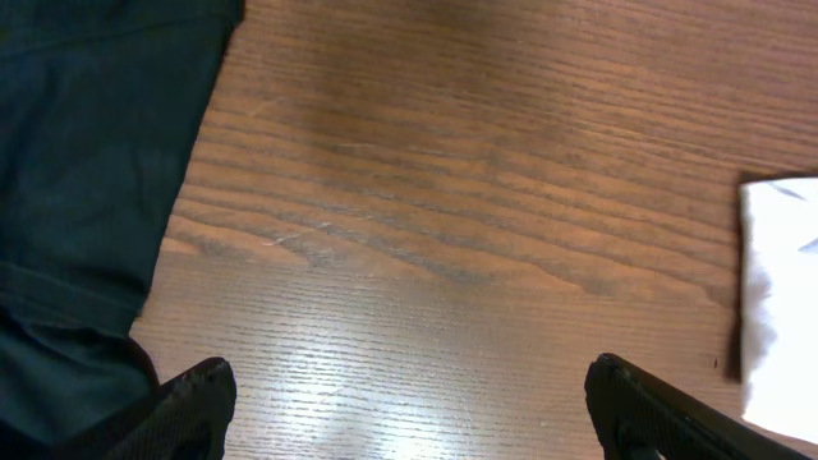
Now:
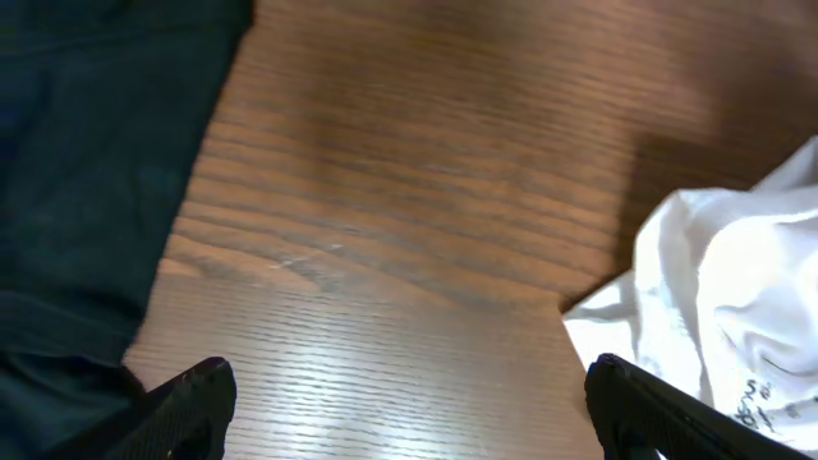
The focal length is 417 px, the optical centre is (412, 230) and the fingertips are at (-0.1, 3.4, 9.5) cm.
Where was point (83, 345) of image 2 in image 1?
[93, 318]
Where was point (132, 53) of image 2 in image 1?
[131, 47]
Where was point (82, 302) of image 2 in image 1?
[91, 278]
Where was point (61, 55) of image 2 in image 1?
[66, 50]
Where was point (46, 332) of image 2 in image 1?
[58, 306]
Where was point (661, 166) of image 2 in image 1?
[629, 143]
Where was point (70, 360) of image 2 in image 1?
[82, 332]
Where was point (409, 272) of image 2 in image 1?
[394, 248]
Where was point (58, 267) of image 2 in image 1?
[67, 246]
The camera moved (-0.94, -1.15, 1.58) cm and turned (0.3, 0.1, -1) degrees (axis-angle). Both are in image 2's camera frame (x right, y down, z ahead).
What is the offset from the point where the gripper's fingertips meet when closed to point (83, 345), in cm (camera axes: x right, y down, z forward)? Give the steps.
Same point in image 1: (93, 318)
Lens distortion: small
Corrected for the turn = (93, 318) rotated by (-0.3, -0.1, 1) degrees = (90, 315)
Disparity in y = 315 − 345 = -30 px
Pixels from centre = 315 − 230 = 85 px
Depth = (focal length × move down − pixels from centre × move ahead) / disparity = (417 × (-1.15) − 85 × 1.58) / (-30) = (-479.55 − 134.3) / (-30) = -613.85 / (-30) = 20.5 cm
Right of the camera ≈ -16.4 cm
Down from the camera ≈ 5.8 cm
Offset = (right, down, depth) − fingertips = (-16.4, 5.8, 20.5) − (-0.1, 3.4, 9.5) = (-16.3, 2.4, 11.0) cm
Would closing now pinch that exact spot? no
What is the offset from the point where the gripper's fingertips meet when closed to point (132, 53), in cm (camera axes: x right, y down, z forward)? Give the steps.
Same point in image 1: (131, 47)
Lens distortion: small
Corrected for the turn = (131, 47) rotated by (-0.3, -0.1, 1) degrees = (134, 45)
Disparity in y = 45 − 53 = -8 px, too small to triangulate
Depth by eye ≈ 19.5 cm
Right of the camera ≈ -13.3 cm
Down from the camera ≈ -8.4 cm
Offset = (right, down, depth) − fingertips = (-13.3, -8.4, 19.5) − (-0.1, 3.4, 9.5) = (-13.2, -11.8, 10.0) cm
Would closing now pinch that exact spot? no
